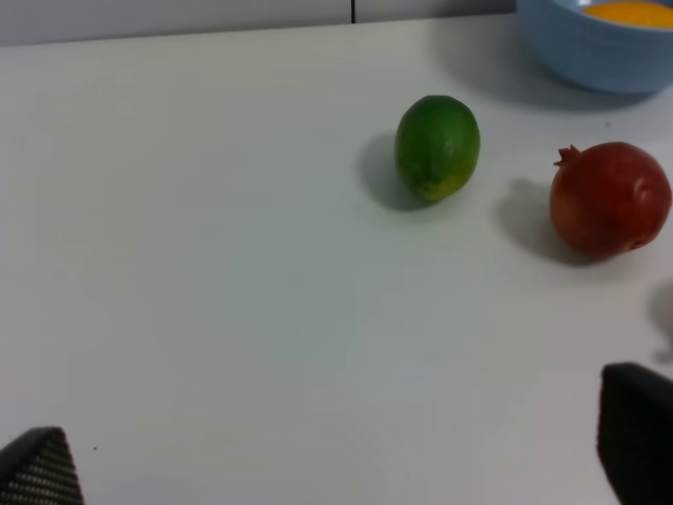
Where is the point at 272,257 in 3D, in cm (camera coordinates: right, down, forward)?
(-4.4, 0.6, 45.2)

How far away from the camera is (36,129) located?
55.0cm

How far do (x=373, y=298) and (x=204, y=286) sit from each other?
0.116 metres

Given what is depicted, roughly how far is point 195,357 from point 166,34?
381 millimetres

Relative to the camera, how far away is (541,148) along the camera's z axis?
52.2 cm

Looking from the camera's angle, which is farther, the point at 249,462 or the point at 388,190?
the point at 388,190

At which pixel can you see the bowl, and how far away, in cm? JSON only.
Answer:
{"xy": [599, 46], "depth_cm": 49.6}

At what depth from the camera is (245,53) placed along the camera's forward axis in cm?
62.1

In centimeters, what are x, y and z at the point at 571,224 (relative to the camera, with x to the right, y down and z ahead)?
(15.2, -1.6, 41.6)

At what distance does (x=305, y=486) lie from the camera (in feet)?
1.137

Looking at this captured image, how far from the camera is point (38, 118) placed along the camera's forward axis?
0.560 meters

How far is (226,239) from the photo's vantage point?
0.464 m

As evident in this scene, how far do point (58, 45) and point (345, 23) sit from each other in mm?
284

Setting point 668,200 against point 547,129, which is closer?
point 668,200

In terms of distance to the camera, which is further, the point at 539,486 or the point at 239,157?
the point at 239,157

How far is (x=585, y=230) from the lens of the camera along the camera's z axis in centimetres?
41.1

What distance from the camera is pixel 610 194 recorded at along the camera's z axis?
39.5cm

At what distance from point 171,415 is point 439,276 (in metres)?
0.194
